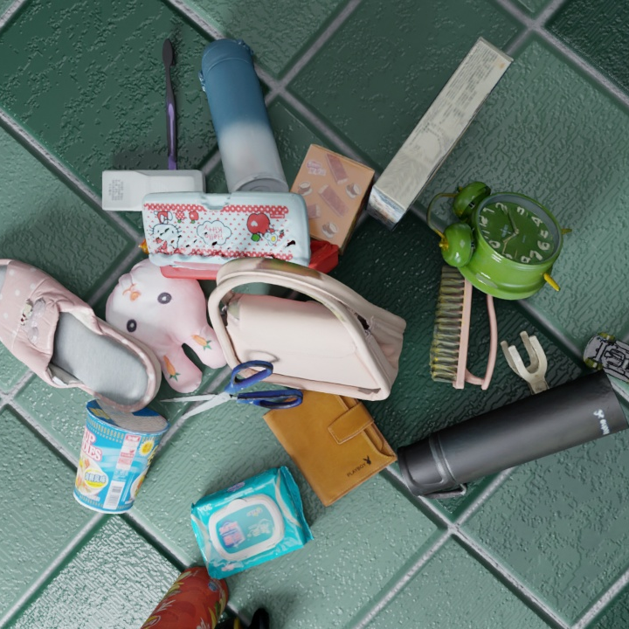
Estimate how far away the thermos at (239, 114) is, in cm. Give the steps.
Opposite edges: (220, 39), (259, 191)
Physical span across the view ≈ 17.6 cm
Span in the image = √((259 − 220)² + (191 − 39)²) = 157 px
Focal length ≈ 800 px
Distance from the camera = focal length × physical span ÷ span in the image = 800 × 17.6 ÷ 157 = 89.7 cm
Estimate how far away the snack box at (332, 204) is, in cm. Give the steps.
Opposite edges: (344, 156), (310, 237)
Physical span across the view ≈ 9.9 cm
Span in the image = √((344 − 310)² + (237 − 156)²) = 88 px
Distance from the camera = focal length × physical span ÷ span in the image = 800 × 9.9 ÷ 88 = 90.0 cm
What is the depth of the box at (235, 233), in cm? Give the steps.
Opposite edges: (144, 249), (336, 247)
Physical span across the view ≈ 20.5 cm
Span in the image = √((336 − 144)² + (249 − 247)²) = 192 px
Distance from the camera = focal length × physical span ÷ span in the image = 800 × 20.5 ÷ 192 = 85.4 cm
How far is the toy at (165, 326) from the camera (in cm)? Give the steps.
Opposite edges: (130, 269), (224, 366)
Physical span across the view ≈ 15.9 cm
Span in the image = √((224 − 130)² + (366 − 269)²) = 135 px
Distance from the camera = focal length × physical span ÷ span in the image = 800 × 15.9 ÷ 135 = 94.2 cm
